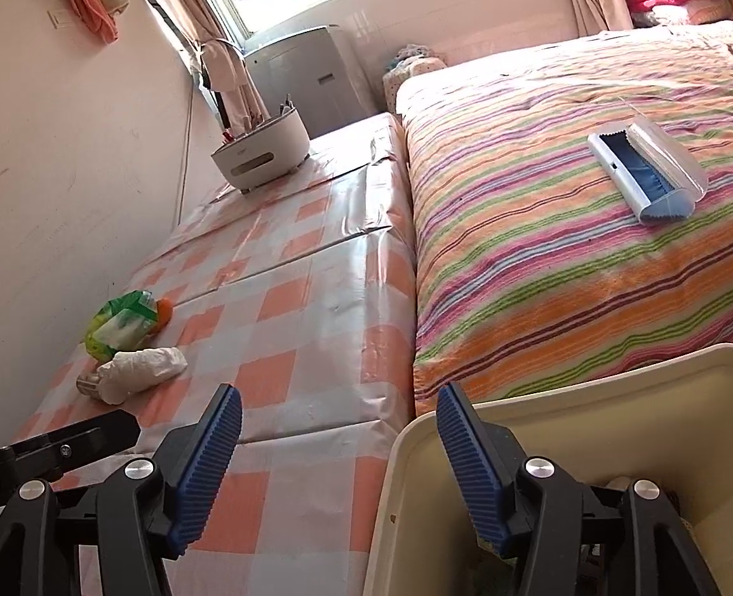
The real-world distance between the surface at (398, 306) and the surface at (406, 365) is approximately 2 in.
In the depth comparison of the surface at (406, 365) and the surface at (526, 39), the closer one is the surface at (406, 365).
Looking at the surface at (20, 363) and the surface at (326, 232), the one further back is the surface at (20, 363).
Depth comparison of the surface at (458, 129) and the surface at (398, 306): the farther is the surface at (458, 129).
